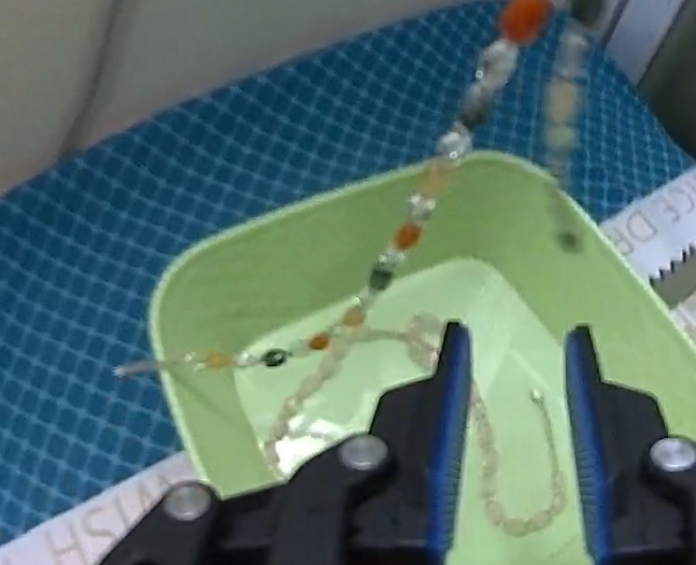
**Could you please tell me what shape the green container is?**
Rectangular with rounded corners

**How far does the camera sit from pixel (314, 158)? (Unit: m)**
about 0.286 metres

**Find which of pixel (530, 213) and the light green tray near (684, 368) lies farther from the camera.**
pixel (530, 213)

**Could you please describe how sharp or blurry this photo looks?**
The photo is somewhat blurry, especially the beads near the top.

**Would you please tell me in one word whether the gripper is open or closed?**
Open

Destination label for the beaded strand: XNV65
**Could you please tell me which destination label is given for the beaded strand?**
XNV65

